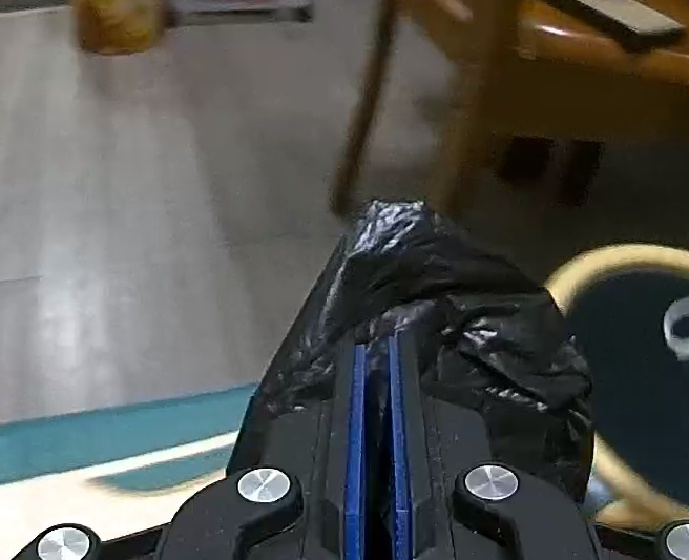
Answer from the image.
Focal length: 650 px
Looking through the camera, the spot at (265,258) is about 814mm away.
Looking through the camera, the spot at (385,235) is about 179mm away.
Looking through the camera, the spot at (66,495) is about 318mm away.
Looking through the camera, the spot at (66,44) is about 1191mm away.
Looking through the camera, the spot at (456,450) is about 93mm away.
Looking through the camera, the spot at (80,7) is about 1109mm away.
